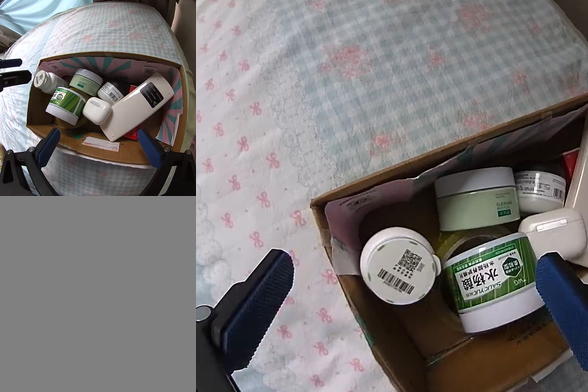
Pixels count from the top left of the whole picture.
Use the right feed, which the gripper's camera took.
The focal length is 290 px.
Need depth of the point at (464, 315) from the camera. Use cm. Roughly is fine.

It's roughly 18cm from the lens.

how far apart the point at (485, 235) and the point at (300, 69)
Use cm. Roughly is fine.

24cm

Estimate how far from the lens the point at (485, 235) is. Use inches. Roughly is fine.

Around 8in.

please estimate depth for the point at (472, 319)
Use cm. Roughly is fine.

Depth: 17cm.

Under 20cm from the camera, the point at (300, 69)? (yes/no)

no

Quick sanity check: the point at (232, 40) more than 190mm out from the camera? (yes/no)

yes

